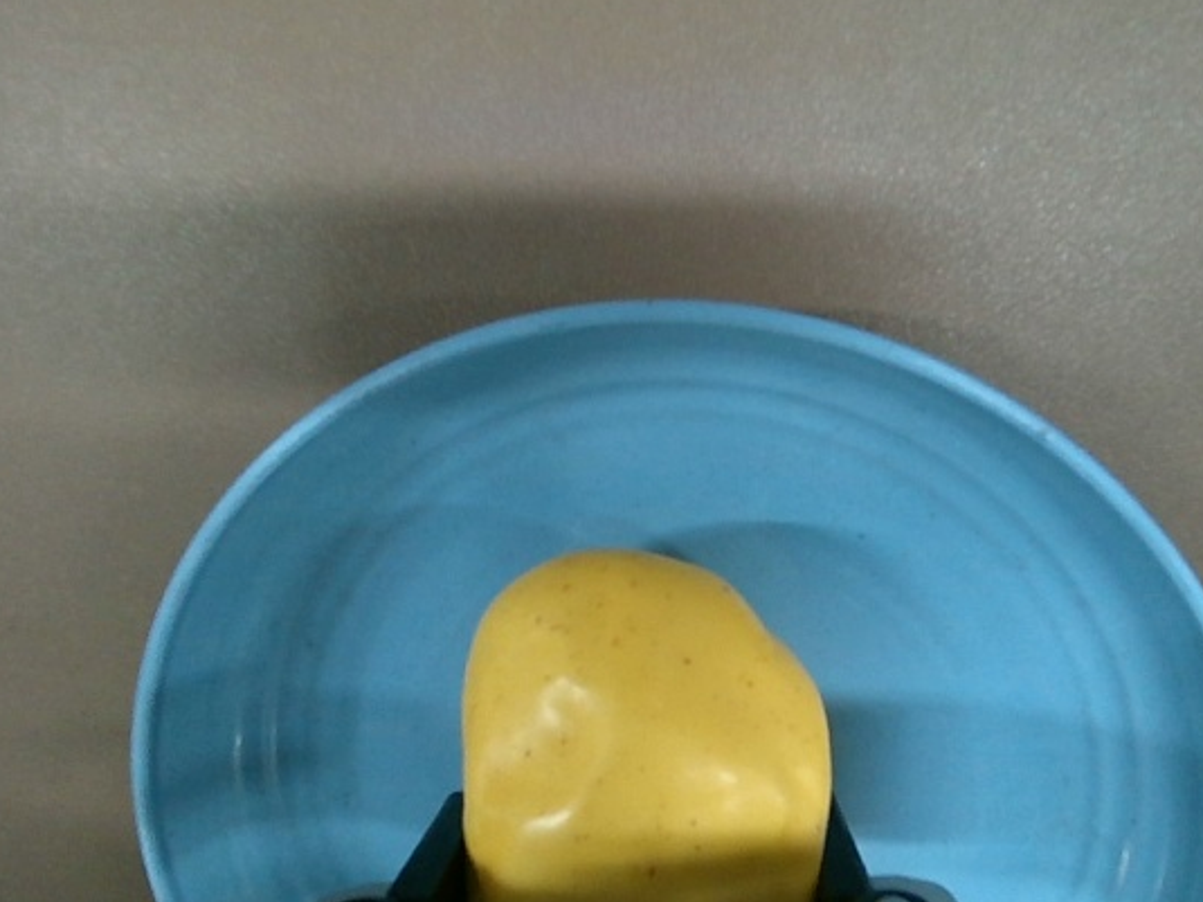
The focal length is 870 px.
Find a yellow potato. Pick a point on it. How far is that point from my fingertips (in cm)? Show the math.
Where the fingertips would meet: pixel (643, 833), depth ≈ 16.4 cm
Yellow potato: pixel (646, 736), depth ≈ 11.0 cm
Forward = object depth - fingertip depth = 11.0 - 16.4 = -5.4 cm
Right of the fingertips ≈ 0.4 cm
Down from the fingertips ≈ -3.2 cm
Total distance = √(forward² + right² + down²) = √((-5.4)² + 0.4² + (-3.2)²) = 6.3 cm
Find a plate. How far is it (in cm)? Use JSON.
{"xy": [1021, 660], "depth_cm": 14.5}
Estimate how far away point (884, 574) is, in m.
0.145
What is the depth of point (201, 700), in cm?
15.5
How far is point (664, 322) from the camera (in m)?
0.125
